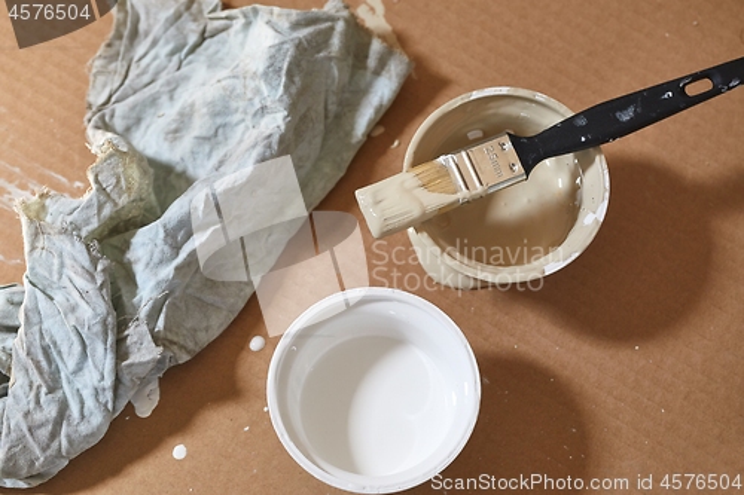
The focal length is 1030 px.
- depth to the paint can at pixel (515, 210) (millimetres): 563
- the open paint can at pixel (374, 390) aperture needed (millimetres): 108
- the paint can at pixel (515, 210) grip opening (millimetres): 106
- the metal ferrule_width (millimetres): 25
